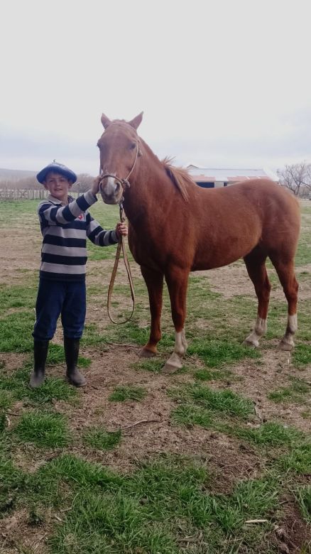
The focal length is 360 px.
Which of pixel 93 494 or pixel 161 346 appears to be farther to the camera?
pixel 161 346

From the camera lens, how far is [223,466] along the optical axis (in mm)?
2471

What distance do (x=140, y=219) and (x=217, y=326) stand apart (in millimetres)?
2262

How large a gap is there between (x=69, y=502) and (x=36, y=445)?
0.61 m

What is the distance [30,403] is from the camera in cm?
316

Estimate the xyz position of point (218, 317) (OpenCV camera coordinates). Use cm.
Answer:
(98, 63, 563)

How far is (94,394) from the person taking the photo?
338 cm

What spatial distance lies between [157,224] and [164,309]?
8.36 feet

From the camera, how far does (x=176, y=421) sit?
2.97m

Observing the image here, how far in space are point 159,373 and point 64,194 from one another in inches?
81.4

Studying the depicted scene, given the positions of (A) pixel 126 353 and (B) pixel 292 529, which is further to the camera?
(A) pixel 126 353

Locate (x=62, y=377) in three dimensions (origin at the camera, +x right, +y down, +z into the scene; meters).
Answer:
(-0.95, 1.02, 3.68)

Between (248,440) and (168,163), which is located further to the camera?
(168,163)

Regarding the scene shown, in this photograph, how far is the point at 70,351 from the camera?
357 centimetres

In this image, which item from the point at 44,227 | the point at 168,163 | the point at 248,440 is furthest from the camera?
the point at 168,163

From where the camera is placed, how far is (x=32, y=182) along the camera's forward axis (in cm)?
5806

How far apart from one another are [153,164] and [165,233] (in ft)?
2.48

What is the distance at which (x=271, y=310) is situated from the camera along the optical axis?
6012 millimetres

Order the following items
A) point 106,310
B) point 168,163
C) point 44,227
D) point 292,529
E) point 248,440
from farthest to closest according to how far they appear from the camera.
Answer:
point 106,310 → point 168,163 → point 44,227 → point 248,440 → point 292,529

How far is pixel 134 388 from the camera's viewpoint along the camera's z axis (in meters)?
3.48

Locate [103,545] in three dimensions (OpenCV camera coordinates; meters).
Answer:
(-0.27, 1.39, 1.87)

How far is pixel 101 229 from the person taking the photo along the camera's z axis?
12.0ft

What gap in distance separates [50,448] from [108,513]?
77cm
